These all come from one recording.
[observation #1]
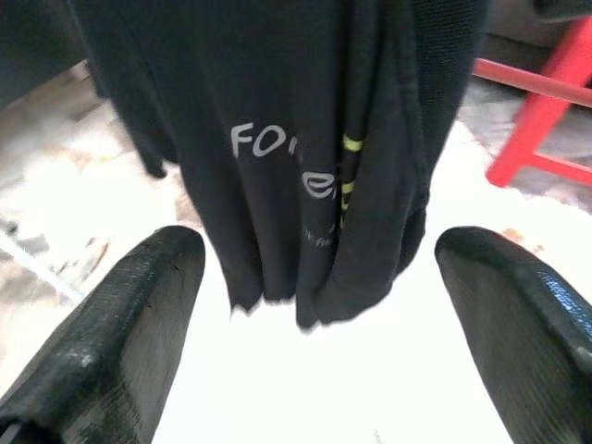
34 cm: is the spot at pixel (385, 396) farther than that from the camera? Yes.
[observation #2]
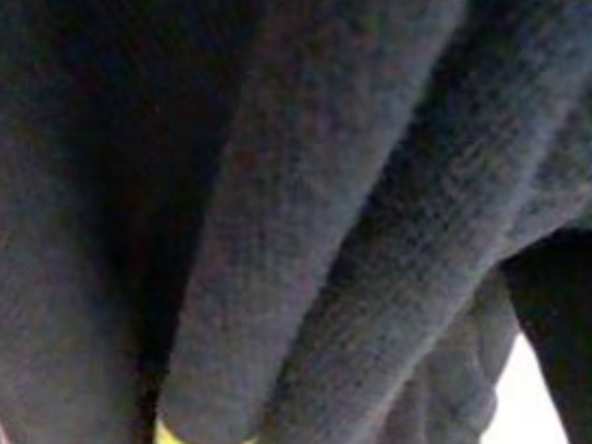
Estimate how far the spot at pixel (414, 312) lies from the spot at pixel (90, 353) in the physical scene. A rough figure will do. Roughly 3 cm in a straight line.
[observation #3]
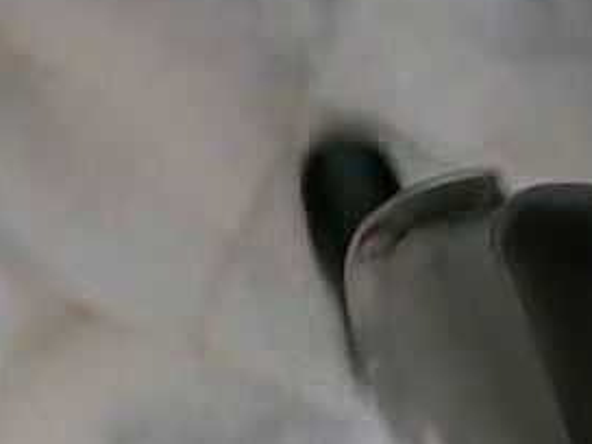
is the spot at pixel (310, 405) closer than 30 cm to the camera No.
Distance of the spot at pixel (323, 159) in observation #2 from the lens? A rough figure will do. Roughly 6 cm.
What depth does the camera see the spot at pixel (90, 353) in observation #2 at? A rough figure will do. Looks like 8 cm.
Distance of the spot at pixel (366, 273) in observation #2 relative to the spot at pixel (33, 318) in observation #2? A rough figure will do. Looks like 3 cm.
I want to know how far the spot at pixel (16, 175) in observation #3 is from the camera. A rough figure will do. Around 61 cm.
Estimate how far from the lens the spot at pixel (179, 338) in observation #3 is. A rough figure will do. That's 64 cm.
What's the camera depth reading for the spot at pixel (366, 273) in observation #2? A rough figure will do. I'd say 6 cm.
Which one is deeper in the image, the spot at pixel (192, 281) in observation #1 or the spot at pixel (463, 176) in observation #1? The spot at pixel (463, 176) in observation #1 is the farther one.
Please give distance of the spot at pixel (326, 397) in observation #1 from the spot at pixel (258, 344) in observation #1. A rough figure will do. It comes to 19 cm.
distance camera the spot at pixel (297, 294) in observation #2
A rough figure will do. It's 6 cm away.
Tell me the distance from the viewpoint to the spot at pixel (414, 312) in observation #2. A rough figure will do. About 6 cm.
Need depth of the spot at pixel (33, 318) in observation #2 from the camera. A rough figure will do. I'd estimate 7 cm.
